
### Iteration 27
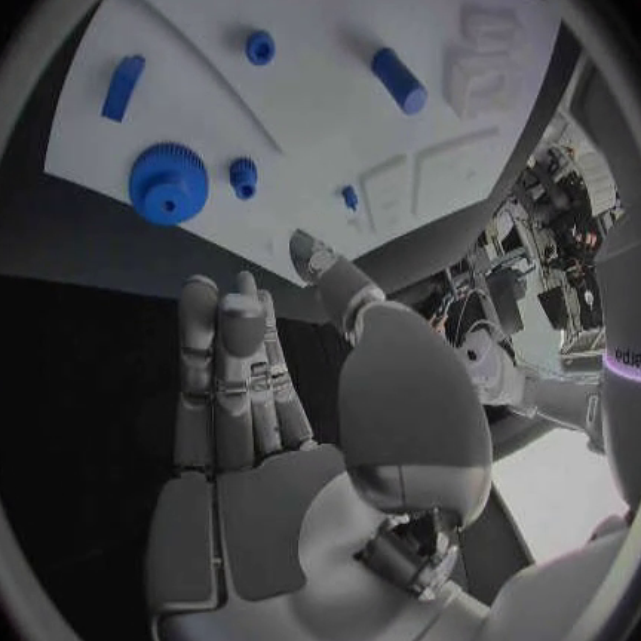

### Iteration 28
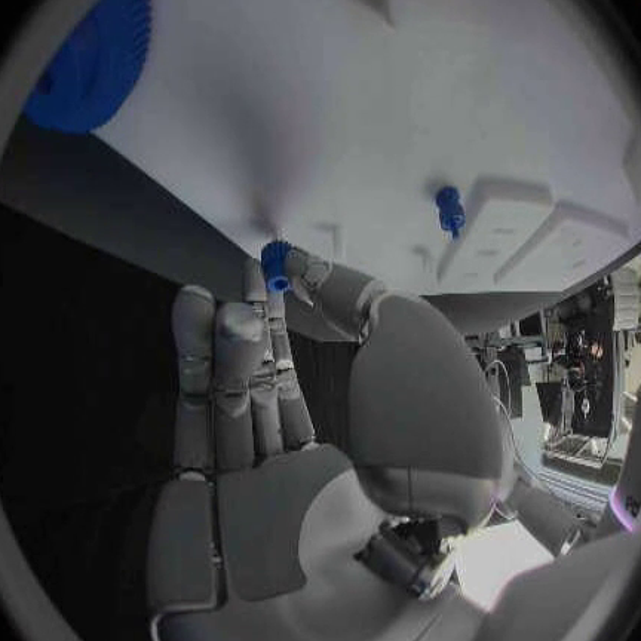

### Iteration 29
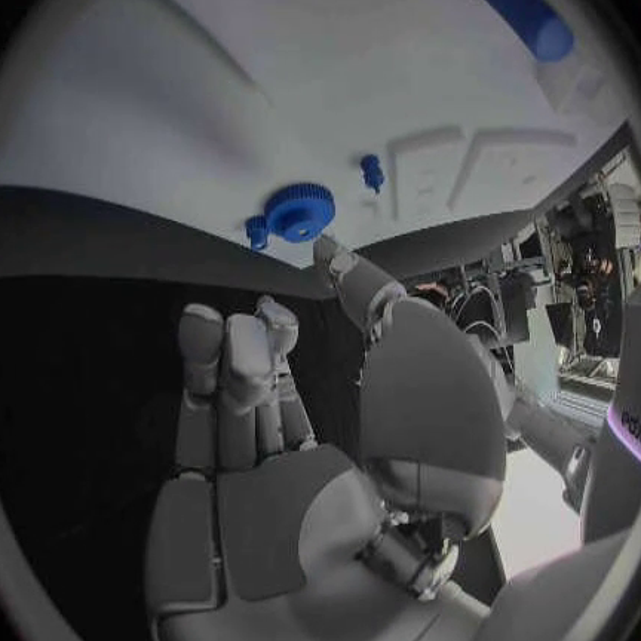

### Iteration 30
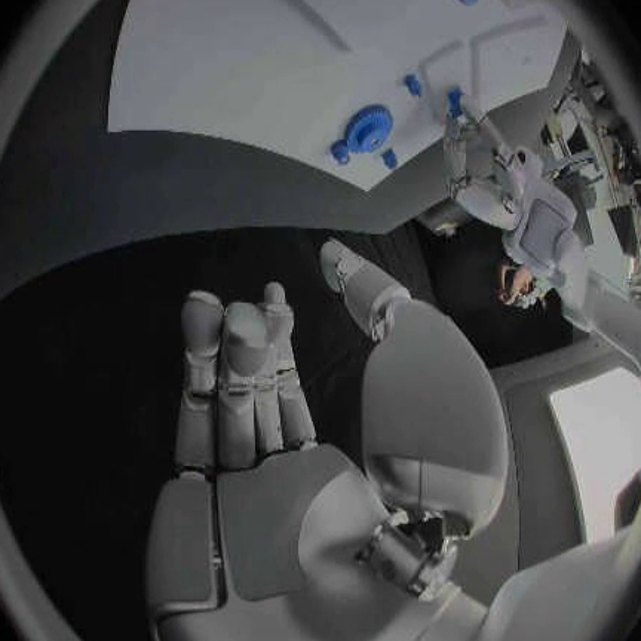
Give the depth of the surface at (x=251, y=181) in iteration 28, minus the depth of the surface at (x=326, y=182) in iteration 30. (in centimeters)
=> -20.9 centimeters
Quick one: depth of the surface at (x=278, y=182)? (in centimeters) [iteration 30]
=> roughly 24.6 centimeters
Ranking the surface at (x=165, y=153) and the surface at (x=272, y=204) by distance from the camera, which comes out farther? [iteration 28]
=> the surface at (x=272, y=204)
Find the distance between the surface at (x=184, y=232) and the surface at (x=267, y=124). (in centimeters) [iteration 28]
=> roughly 10.4 centimeters
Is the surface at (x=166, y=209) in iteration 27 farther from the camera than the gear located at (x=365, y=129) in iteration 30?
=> no
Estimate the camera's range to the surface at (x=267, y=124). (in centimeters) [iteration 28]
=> roughly 6.3 centimeters
